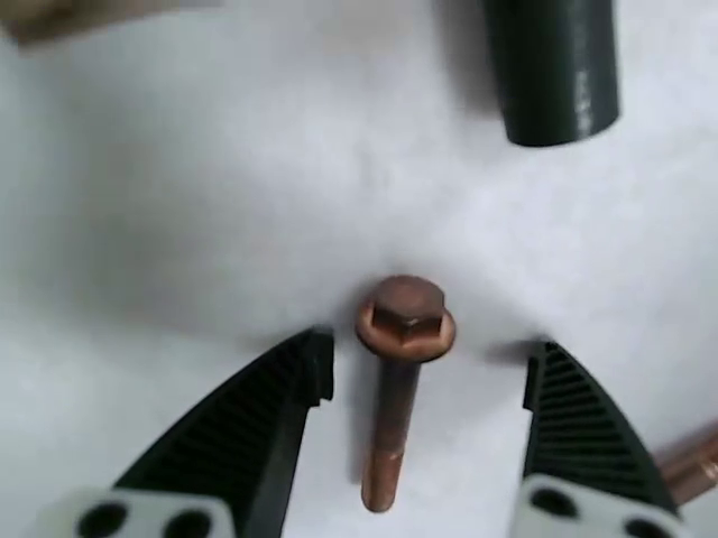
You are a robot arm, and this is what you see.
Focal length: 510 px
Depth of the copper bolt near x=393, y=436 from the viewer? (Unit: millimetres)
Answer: 134mm or so.
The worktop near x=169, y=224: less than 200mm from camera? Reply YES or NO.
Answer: YES
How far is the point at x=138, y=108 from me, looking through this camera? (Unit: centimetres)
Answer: Roughly 9.7cm.
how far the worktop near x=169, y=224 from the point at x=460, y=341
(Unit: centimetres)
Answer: Best guess: 7.4cm.
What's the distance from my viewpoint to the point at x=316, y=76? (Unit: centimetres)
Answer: The point at x=316, y=76 sits about 9.3cm away.
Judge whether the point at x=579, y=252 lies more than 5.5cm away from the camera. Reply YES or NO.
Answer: YES
